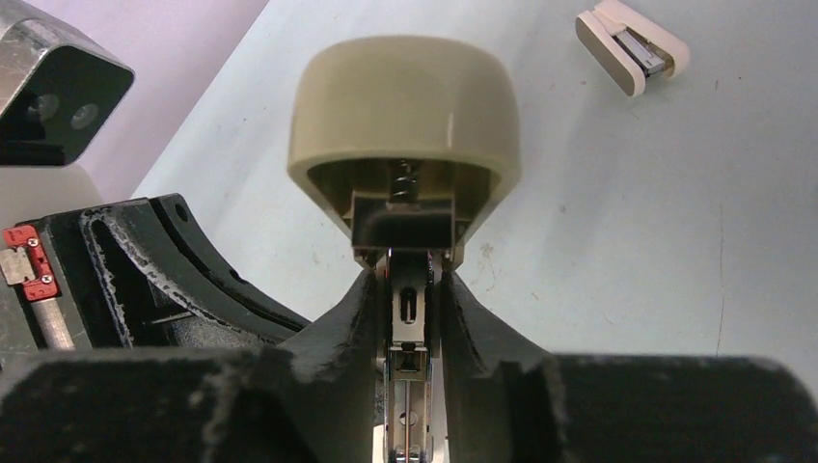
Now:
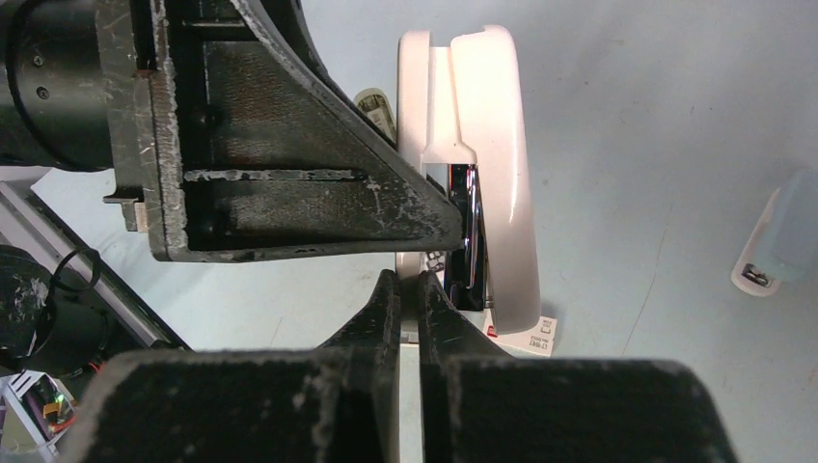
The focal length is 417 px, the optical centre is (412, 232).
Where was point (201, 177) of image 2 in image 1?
moved
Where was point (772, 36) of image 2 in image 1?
out of view
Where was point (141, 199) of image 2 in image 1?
moved
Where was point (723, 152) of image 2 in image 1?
[770, 129]
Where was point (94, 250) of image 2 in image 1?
hidden
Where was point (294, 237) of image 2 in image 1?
moved
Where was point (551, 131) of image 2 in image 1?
[557, 149]
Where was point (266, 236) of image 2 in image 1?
moved
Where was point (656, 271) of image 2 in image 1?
[723, 294]
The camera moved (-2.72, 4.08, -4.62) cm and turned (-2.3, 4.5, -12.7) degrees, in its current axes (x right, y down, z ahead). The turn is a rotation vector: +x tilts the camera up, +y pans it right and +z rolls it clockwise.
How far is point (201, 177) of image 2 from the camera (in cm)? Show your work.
Match in image 1: it moved, so can't triangulate
Depth by eye ≈ 11.1 cm
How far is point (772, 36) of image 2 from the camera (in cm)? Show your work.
Match in image 1: out of view, so can't triangulate
Depth by eye ≈ 43.0 cm
